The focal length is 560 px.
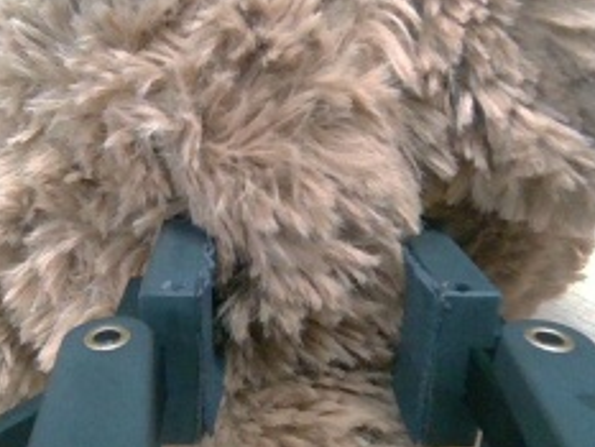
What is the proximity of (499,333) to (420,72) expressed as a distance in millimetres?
38

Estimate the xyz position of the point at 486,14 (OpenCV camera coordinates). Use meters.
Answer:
(0.027, -0.030, 0.081)

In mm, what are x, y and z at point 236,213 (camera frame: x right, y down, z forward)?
(-10, -2, 85)

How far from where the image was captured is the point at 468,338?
78mm

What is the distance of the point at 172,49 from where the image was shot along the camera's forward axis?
83 mm

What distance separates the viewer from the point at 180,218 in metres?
0.09

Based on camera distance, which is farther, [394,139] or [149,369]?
[394,139]

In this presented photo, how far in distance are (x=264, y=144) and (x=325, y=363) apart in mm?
37

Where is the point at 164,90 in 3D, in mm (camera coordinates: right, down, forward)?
(-20, -20, 83)

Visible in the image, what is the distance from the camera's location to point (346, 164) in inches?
3.30

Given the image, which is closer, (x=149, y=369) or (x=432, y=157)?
(x=149, y=369)

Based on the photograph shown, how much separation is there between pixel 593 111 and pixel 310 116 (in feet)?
0.13

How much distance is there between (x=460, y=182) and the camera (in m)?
0.09

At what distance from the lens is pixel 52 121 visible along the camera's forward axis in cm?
9.0

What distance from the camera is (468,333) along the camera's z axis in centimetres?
7.8

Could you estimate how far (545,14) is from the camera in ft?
0.26

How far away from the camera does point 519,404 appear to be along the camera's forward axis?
67 millimetres

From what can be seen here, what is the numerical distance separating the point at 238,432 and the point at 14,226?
0.173 ft

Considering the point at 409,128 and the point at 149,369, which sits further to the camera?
the point at 409,128

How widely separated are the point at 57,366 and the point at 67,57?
51 mm
